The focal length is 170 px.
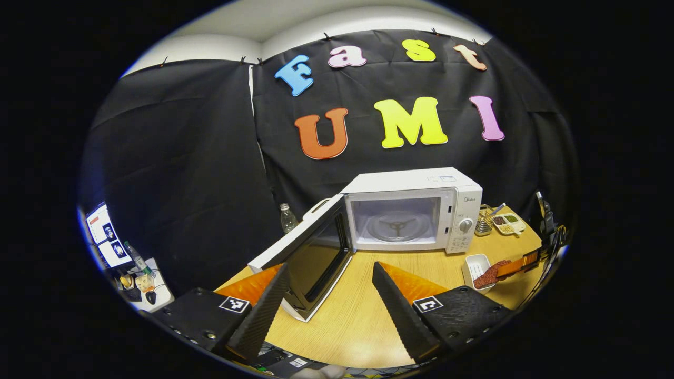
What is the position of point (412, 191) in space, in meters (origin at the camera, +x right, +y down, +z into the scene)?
(0.194, -0.003, 0.397)

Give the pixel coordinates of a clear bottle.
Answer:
(288, 217)

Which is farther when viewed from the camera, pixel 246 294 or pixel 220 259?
pixel 220 259

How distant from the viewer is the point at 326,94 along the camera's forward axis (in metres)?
0.770

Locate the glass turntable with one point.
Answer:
(396,226)

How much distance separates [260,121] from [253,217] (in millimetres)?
670

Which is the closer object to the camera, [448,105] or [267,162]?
[448,105]

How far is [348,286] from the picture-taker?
38.4 cm

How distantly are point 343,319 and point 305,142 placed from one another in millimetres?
891

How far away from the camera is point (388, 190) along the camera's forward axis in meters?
0.420

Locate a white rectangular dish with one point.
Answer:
(477, 269)

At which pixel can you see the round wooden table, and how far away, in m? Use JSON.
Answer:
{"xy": [358, 310], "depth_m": 0.294}

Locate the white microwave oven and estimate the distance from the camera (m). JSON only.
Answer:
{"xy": [416, 208], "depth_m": 0.588}

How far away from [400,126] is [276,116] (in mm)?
701

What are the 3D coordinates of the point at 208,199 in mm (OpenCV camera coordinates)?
(-693, 42, 729)

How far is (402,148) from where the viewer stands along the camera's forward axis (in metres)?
0.749

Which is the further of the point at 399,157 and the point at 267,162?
the point at 267,162

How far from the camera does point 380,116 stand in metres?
0.735

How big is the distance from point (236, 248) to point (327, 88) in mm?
1164

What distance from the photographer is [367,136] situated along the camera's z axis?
2.565 ft

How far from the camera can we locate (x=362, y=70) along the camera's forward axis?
67.2 cm

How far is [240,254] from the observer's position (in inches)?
33.27
